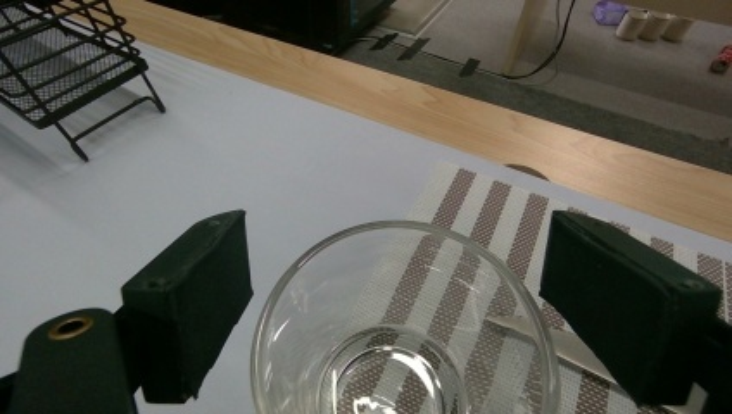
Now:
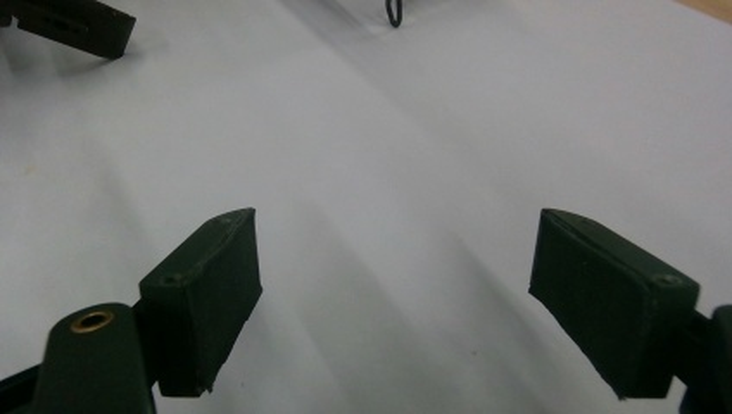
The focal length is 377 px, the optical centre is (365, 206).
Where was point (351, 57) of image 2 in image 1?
[45, 197]
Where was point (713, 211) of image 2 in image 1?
[288, 238]
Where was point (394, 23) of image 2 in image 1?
[84, 159]
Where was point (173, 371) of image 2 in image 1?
on the gripper
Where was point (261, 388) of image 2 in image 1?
out of view
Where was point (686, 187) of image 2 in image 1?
[275, 227]
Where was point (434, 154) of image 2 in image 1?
[106, 257]
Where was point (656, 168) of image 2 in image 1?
[259, 219]
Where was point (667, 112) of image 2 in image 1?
[272, 178]
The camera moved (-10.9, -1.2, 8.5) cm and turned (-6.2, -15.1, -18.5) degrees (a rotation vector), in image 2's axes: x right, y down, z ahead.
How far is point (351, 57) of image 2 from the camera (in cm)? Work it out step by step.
Match in image 1: (45, 197)
Lens distortion: small
With the camera's turn undone = (45, 197) rotated by (6.2, 15.1, 18.5) degrees = (204, 88)
Parallax in x = 204 - 351 = -147 px
Pixels from centre = 204 - 365 = -161 px
Depth = (focal length · move right - pixels from centre · move ahead) / parallax = (377 · (-10.9) - (-161) · 8.5) / (-147) = (-4109.3 - (-1368.5)) / (-147) = -2740.8 / (-147) = 18.6 cm
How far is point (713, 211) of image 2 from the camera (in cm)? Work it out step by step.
Match in image 1: (288, 238)
Lens distortion: small
With the camera's turn undone = (288, 238) rotated by (6.2, 15.1, 18.5) degrees = (387, 188)
Parallax in x = 387 - 713 = -326 px
Pixels from centre = 387 - 365 = 22 px
Depth = (focal length · move right - pixels from centre · move ahead) / parallax = (377 · (-10.9) - 22 · 8.5) / (-326) = (-4109.3 - 187) / (-326) = -4296.3 / (-326) = 13.2 cm
